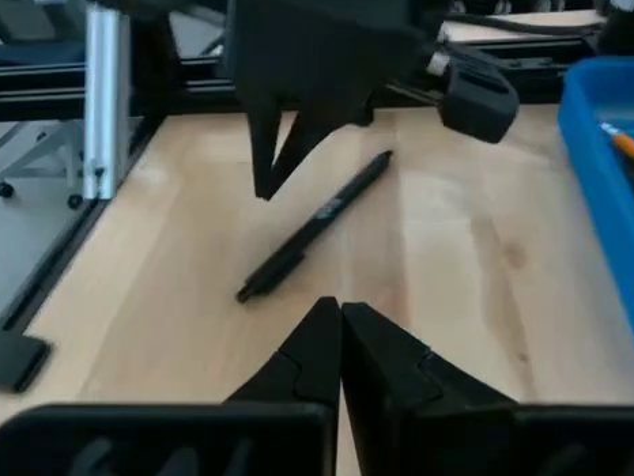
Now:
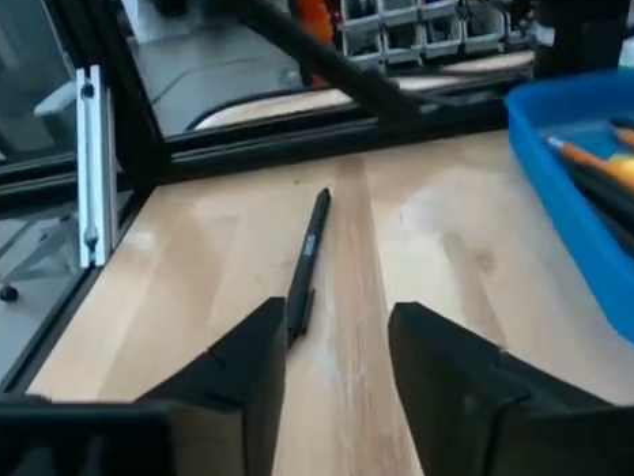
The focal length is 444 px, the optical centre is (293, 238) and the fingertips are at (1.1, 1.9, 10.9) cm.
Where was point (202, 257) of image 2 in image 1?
[216, 203]
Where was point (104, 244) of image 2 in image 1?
[111, 176]
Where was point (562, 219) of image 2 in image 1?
[605, 221]
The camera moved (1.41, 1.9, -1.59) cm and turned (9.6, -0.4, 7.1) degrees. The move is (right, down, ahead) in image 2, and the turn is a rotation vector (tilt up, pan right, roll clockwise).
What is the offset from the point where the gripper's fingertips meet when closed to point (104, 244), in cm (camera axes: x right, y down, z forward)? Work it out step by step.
Match in image 1: (111, 176)
Lens distortion: small
Corrected for the turn = (111, 176) rotated by (-9.6, 0.4, -7.1) degrees = (114, 273)
Shift in y = 273 − 244 = 29 px
Pixels from centre = 273 − 238 = 35 px
Depth = (focal length × move down − pixels from centre × move ahead) / shift = (444 × 1.9 − 35 × (-1.59)) / 29 = (843.6 − (-55.65)) / 29 = 899.25 / 29 = 31.0 cm
Right of the camera = (x − centre x) × depth / focal length = (104 − 293) × 31.0 / 444 = -13.2 cm
Down from the camera = (y − centre y) × depth / focal length = (244 − 238) × 31.0 / 444 = 0.4 cm
Offset = (right, down, depth) − fingertips = (-13.2, 0.4, 31.0) − (1.1, 1.9, 10.9) = (-14.3, -1.5, 20.1) cm
Between the fingers? no
